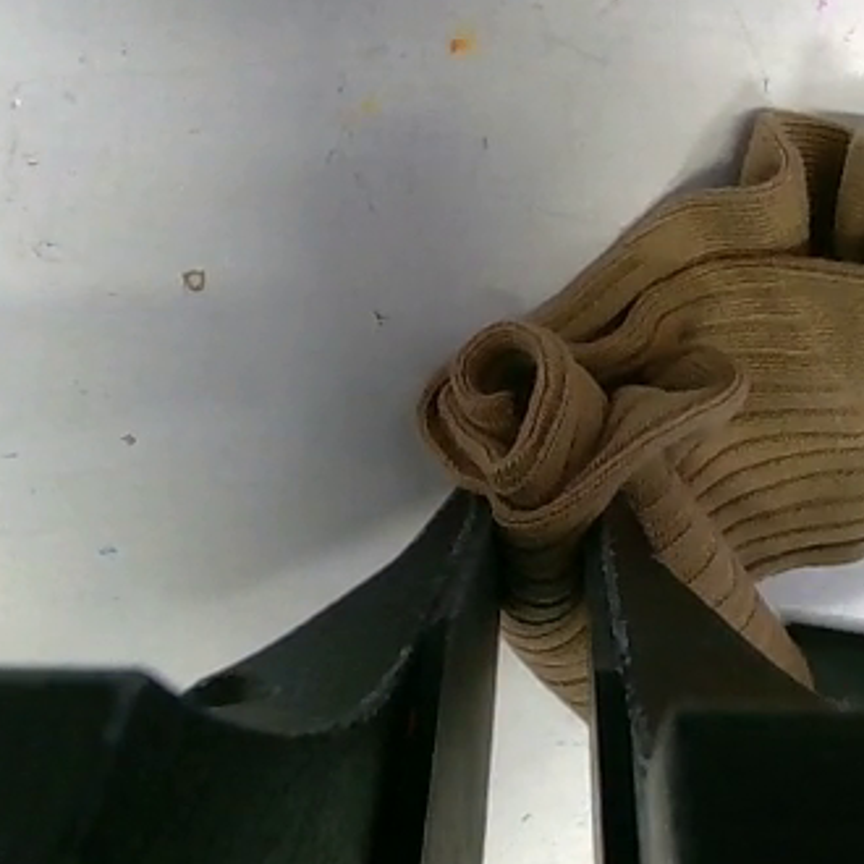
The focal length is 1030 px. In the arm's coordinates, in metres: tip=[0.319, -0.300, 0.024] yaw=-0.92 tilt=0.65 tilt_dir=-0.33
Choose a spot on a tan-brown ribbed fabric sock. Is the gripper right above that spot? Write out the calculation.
Tan-brown ribbed fabric sock: pixel (815, 328)
Where the gripper would land: (547, 502)
Error right in the image ≈ 0.049 m
Error up in the image ≈ 0.015 m
Image right, in the arm's axes = (cos(yaw), sin(yaw)) = (cos(-0.92), sin(-0.92)) = (0.606, -0.796)
Image up, in the arm's axes = (-sin(yaw), cos(yaw)) = (0.796, 0.606)
Move = error right × image right + error up × image up = 0.049 × (0.606, -0.796) + 0.015 × (0.796, 0.606) = (0.042, -0.030) m
New position = tip + move = (0.319, -0.300) + (0.042, -0.030) = (0.361, -0.330) m
Distance to move = √(0.042² + (-0.030)²) = 0.052 m
Lined up (within 0.02 m)? 0.052 ≥ 0.02, so no
